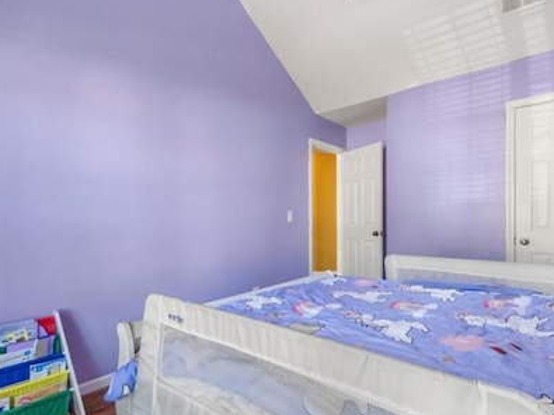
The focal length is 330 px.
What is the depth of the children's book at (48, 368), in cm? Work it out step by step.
Endpoints: (29, 373), (66, 364)
Real span ≈ 19.8 cm
Apparent span = √((66 − 29)² + (373 − 364)²) = 38 px
Depth = focal length × real span ÷ apparent span = 330 × 19.8 ÷ 38 = 171.9 cm
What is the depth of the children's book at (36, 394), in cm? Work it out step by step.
Endpoints: (12, 403), (66, 386)
Real span ≈ 27.9 cm
Apparent span = √((66 − 12)² + (403 − 386)²) = 57 px
Depth = focal length × real span ÷ apparent span = 330 × 27.9 ÷ 57 = 161.5 cm
